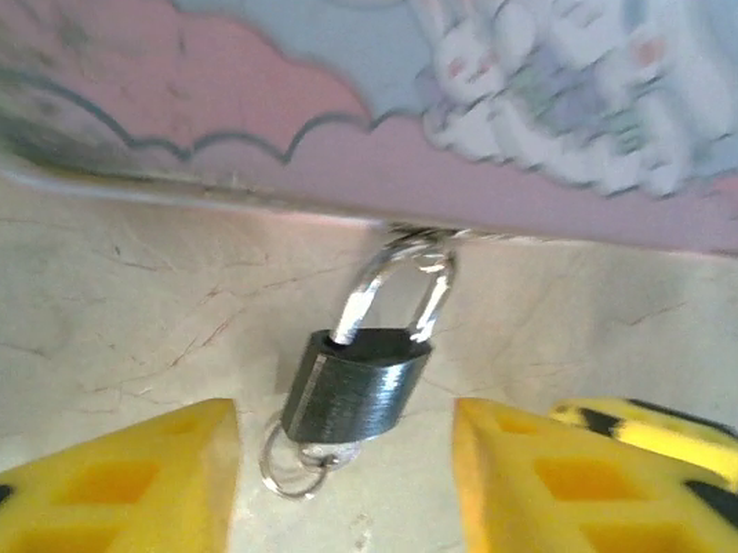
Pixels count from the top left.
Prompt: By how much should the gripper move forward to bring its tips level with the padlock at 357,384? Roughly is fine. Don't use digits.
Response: three centimetres

